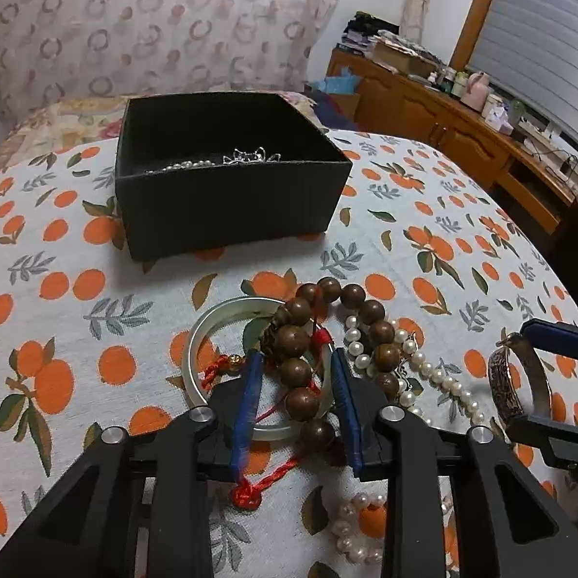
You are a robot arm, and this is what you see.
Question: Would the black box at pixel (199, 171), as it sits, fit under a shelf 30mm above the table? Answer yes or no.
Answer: No.

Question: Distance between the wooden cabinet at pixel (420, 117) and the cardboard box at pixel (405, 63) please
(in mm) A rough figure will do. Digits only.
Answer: 365

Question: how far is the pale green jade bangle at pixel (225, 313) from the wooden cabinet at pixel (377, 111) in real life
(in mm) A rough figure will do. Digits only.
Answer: 1834

